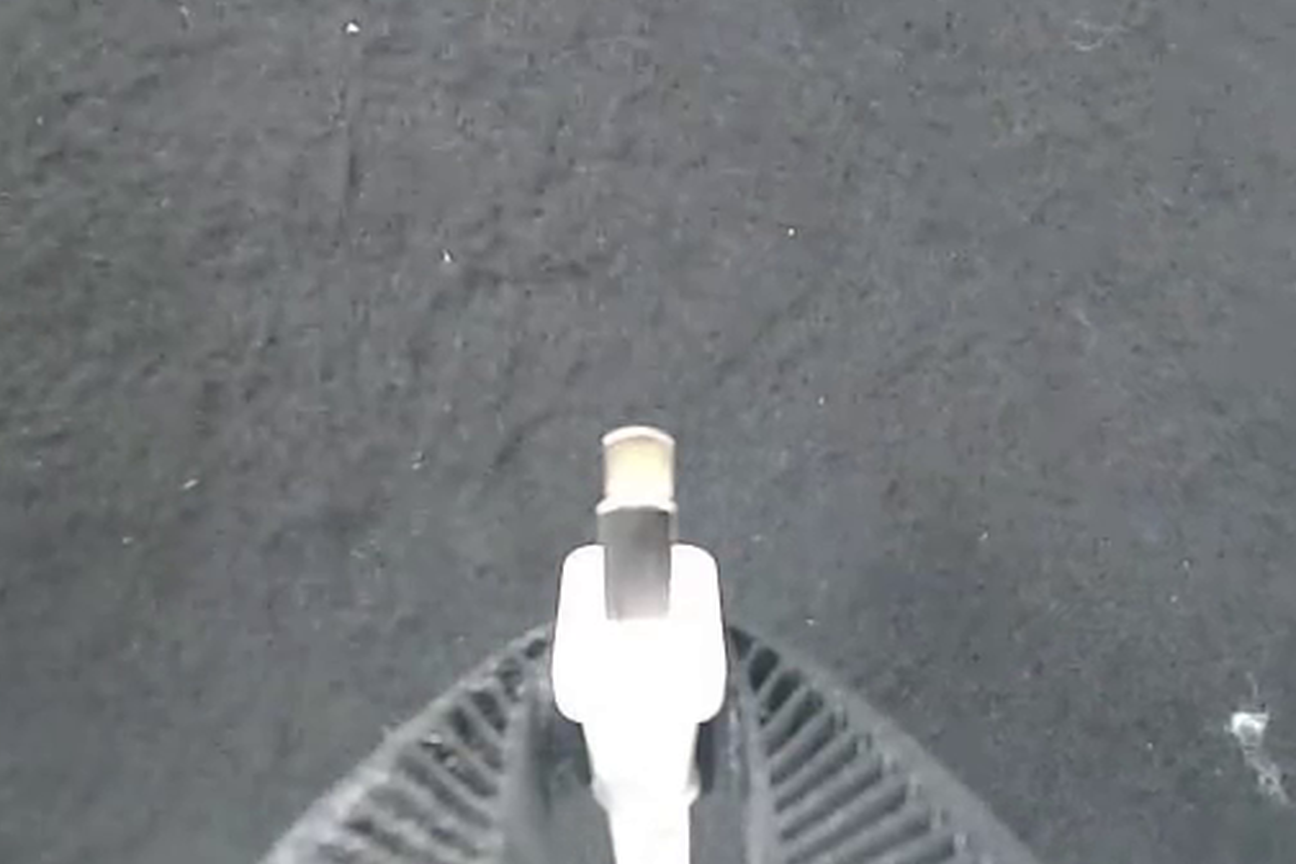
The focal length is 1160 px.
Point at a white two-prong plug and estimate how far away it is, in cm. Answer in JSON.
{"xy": [644, 788], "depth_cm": 11.8}
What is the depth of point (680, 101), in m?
0.202
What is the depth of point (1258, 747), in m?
0.183
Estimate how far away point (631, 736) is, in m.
0.114
